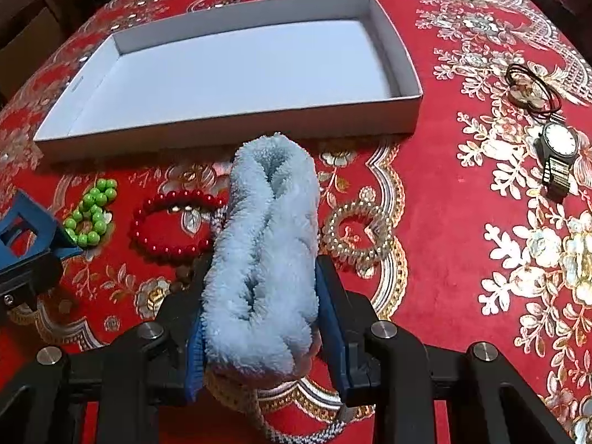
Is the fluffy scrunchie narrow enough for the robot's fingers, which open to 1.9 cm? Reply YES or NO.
NO

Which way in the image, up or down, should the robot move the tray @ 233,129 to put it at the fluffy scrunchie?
down

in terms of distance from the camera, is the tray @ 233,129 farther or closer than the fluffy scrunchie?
farther

